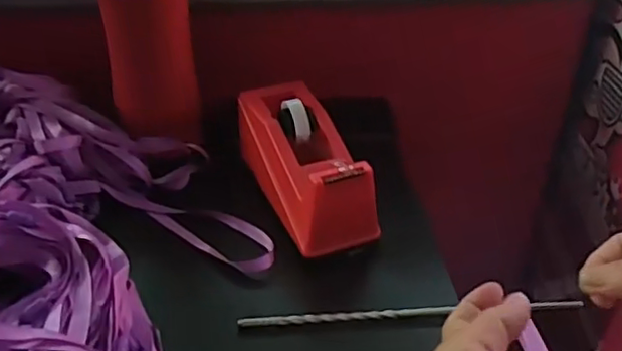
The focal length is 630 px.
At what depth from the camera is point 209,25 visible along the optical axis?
58.9 cm

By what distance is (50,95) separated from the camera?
0.544 metres

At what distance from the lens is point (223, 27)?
59.3 centimetres

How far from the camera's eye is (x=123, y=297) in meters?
0.374

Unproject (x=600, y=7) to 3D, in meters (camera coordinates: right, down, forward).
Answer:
(0.286, -0.166, 0.624)

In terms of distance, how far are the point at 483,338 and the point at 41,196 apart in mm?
332

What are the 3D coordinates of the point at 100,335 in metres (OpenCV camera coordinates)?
(-0.117, 0.089, 0.351)

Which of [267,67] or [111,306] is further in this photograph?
[267,67]

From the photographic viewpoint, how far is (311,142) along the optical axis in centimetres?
48.1

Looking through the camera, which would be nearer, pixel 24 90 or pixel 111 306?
pixel 111 306

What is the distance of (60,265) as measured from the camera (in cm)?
38.7

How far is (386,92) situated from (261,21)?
0.138 metres

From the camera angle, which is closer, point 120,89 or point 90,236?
point 90,236

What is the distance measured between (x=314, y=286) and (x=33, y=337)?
21.5cm

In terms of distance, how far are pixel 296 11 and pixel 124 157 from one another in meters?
0.220

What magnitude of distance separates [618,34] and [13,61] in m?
0.635

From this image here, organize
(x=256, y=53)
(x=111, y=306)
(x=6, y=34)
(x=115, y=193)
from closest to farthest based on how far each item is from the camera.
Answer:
(x=111, y=306), (x=115, y=193), (x=256, y=53), (x=6, y=34)

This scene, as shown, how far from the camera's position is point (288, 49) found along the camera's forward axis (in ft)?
2.005

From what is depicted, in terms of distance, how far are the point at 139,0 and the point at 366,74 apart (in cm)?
22.9

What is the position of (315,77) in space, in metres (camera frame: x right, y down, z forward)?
(0.004, -0.096, 0.619)

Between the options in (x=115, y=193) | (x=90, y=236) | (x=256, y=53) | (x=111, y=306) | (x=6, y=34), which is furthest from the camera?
(x=6, y=34)

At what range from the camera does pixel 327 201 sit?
42.4 cm

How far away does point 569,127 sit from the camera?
2.279ft
